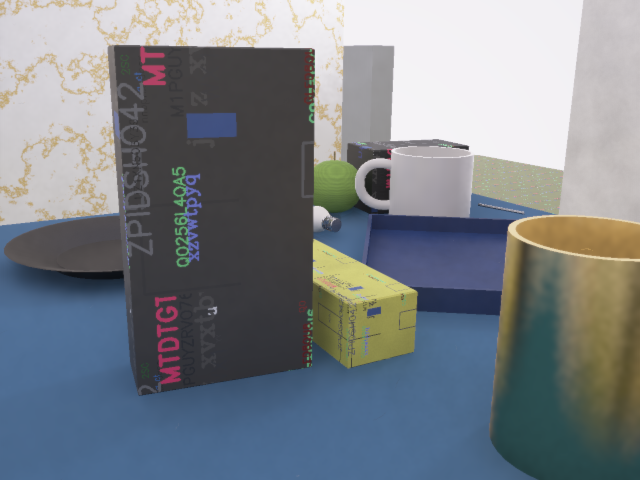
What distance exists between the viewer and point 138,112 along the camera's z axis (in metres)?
0.297

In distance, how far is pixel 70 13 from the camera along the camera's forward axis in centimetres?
85.0

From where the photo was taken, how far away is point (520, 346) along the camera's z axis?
0.268m

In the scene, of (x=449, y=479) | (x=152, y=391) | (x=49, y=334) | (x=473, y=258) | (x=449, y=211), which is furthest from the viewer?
(x=449, y=211)

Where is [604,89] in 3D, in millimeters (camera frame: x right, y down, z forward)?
(444, -235, 1020)

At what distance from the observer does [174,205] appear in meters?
0.314

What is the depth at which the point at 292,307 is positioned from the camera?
0.352 meters

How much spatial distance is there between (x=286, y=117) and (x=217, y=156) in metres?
0.039

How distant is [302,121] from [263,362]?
0.130 metres

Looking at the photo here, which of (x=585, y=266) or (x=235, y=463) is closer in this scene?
(x=585, y=266)

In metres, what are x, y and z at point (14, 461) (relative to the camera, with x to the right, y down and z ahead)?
(-0.130, 0.095, 0.279)

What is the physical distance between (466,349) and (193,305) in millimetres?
167

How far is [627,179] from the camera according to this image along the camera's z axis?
100.6 cm

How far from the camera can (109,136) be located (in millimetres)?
913

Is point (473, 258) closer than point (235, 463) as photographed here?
No

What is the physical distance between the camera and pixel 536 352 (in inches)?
10.29

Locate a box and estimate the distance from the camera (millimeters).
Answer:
(215, 210), 323 millimeters

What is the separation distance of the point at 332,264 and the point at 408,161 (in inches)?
9.92
